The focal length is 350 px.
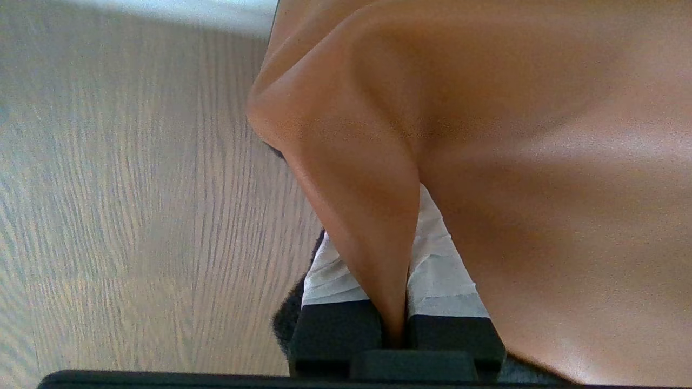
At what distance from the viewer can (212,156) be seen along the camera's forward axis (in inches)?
12.02

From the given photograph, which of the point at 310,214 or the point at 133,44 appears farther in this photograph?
the point at 310,214

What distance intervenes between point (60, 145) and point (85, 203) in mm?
50

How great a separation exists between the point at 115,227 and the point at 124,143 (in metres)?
0.075

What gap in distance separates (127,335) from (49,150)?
186 millimetres

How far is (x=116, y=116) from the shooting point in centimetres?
27.4

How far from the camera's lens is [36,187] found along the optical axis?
275mm

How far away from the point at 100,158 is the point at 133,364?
0.712ft

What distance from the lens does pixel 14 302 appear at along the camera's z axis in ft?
0.985

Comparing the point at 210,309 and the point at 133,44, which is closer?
the point at 133,44

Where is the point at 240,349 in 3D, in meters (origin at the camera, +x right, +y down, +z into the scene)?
(-0.117, 0.166, 0.383)

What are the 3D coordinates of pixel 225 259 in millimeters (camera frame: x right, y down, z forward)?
(-119, 59, 341)

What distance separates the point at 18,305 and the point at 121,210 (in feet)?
0.406

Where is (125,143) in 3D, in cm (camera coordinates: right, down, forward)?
(-18.0, -4.4, 28.2)

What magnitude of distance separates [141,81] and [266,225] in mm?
158

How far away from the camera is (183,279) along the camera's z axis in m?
0.336

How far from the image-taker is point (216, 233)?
0.330 metres

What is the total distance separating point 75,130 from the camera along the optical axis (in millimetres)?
269

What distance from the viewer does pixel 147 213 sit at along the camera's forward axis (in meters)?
0.306

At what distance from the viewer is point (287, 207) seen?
1.122 feet
